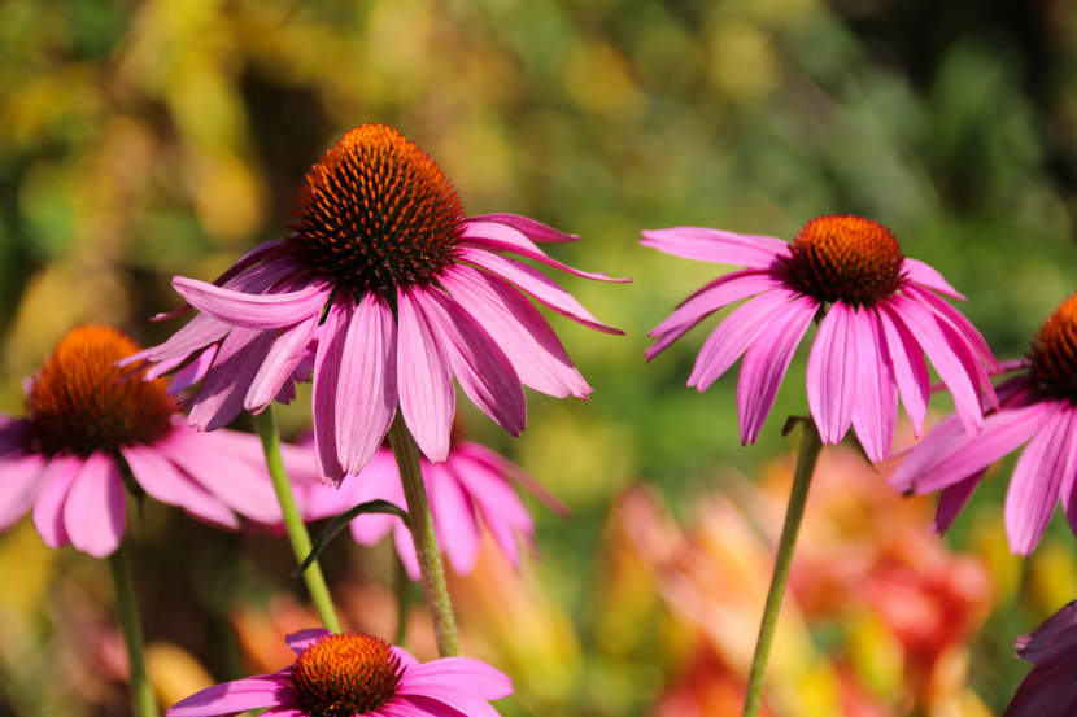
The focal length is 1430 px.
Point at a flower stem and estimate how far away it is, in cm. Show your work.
Position in the image: (423, 537)
Edges: (397, 412), (452, 656)
Size in pixels = √((452 - 397)² + (656 - 412)²) = 250 px
Physical size ≈ 5.0 cm
Distance from the camera = focal length · physical size / size in pixels = 1430 · 5.0 / 250 = 28.6 cm
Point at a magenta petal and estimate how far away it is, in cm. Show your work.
Position in the image: (366, 383)
Edges: (354, 472), (376, 293)
Size in pixels = √((376 - 354)² + (472 - 293)²) = 180 px
Physical size ≈ 3.4 cm
Distance from the camera = focal length · physical size / size in pixels = 1430 · 3.4 / 180 = 27.0 cm
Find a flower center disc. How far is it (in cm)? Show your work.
Position in the image: (376, 213)
Edges: (302, 187), (458, 241)
Size in pixels = √((458 - 302)² + (241 - 187)²) = 165 px
Physical size ≈ 3.5 cm
Distance from the camera = focal length · physical size / size in pixels = 1430 · 3.5 / 165 = 30.3 cm
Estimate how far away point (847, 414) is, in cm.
27.8
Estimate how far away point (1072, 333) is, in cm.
31.6
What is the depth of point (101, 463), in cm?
34.5
